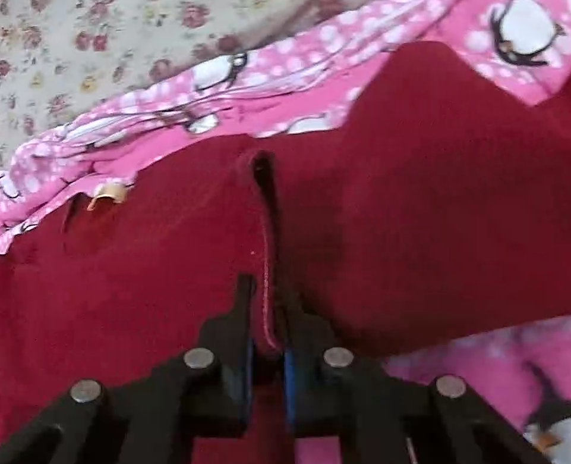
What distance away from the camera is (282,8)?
252 mm

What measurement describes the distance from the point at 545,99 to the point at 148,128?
1.033 feet

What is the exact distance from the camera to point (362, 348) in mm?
103

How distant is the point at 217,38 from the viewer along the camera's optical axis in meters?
0.271

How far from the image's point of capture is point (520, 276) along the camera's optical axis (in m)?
0.088

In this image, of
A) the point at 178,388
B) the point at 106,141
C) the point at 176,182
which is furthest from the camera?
the point at 106,141

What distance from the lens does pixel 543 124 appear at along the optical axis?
103mm

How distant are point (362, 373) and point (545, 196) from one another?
0.258 feet

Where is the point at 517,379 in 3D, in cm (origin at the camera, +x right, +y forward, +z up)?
(7.7, 9.6, -5.1)

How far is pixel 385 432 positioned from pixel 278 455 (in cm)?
6.7

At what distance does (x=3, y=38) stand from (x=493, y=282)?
1.828 ft

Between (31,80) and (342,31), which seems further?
(31,80)

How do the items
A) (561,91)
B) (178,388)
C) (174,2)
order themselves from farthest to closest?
(174,2), (561,91), (178,388)

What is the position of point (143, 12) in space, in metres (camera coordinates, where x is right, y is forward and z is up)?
(-0.137, 0.286, 0.211)

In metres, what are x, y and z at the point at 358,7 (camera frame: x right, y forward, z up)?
(0.062, 0.246, 0.176)

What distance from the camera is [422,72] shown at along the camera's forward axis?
0.474 ft

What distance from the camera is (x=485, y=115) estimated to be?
0.116 meters

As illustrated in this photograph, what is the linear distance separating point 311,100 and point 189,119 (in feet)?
0.354

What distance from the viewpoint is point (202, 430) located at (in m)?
0.070

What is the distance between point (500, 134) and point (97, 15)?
0.390m

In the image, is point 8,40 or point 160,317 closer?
point 160,317

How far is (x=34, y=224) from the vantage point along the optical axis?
38.2 centimetres

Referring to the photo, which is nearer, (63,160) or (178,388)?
(178,388)
